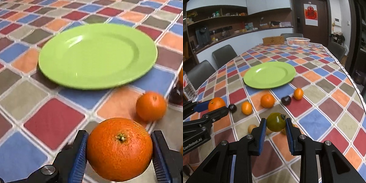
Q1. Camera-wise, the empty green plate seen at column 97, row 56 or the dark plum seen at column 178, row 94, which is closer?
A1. dark plum

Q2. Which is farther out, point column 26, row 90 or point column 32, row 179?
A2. point column 26, row 90

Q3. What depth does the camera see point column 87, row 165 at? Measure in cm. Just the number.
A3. 20.4

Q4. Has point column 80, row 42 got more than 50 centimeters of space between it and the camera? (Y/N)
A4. N

